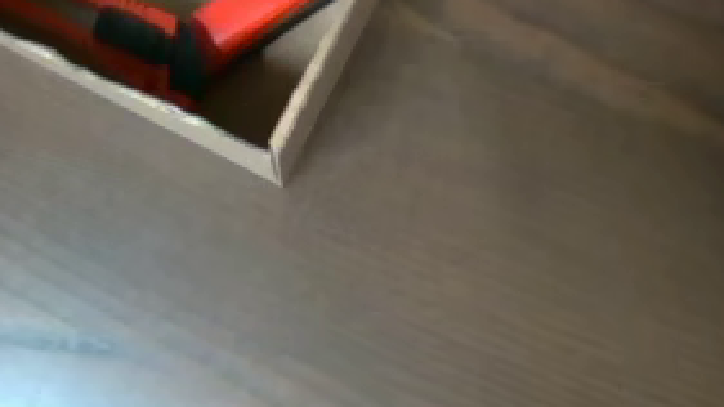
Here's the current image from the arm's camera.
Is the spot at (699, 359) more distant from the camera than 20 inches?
no

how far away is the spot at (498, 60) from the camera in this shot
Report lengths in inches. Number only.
14.8

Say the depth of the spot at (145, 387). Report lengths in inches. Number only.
13.9

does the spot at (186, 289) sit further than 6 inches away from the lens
yes

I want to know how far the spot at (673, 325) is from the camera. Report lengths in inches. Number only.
14.7

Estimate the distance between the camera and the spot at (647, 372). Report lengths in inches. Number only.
14.6

